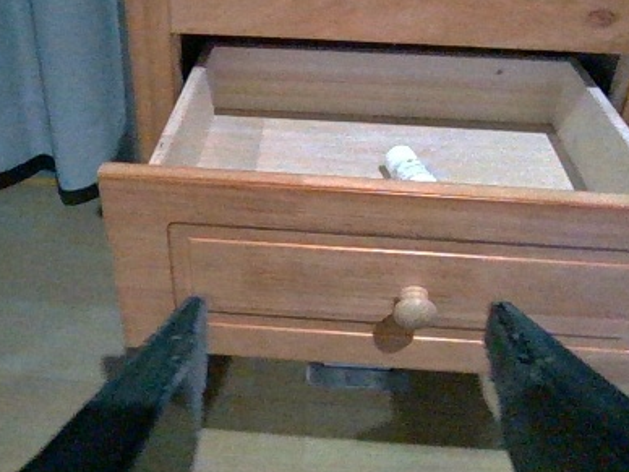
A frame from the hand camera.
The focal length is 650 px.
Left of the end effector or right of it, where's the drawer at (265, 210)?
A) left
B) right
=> A
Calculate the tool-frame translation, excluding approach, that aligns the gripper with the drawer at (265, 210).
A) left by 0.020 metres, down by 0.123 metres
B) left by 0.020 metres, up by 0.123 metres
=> A
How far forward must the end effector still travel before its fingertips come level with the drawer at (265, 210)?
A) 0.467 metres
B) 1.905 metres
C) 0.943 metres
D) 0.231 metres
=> D
